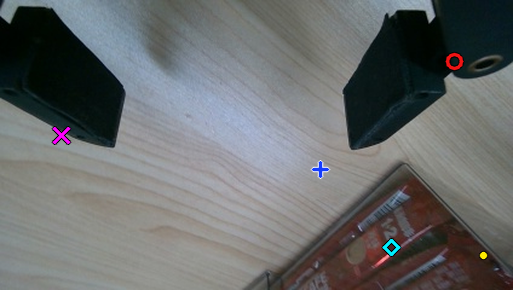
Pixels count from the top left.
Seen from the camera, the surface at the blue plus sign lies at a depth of 5.8 inches.
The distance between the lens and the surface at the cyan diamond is 4.9 inches.
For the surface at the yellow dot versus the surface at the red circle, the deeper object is the surface at the yellow dot.
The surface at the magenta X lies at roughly 5.2 inches from the camera.
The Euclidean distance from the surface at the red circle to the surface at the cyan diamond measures 3.9 inches.
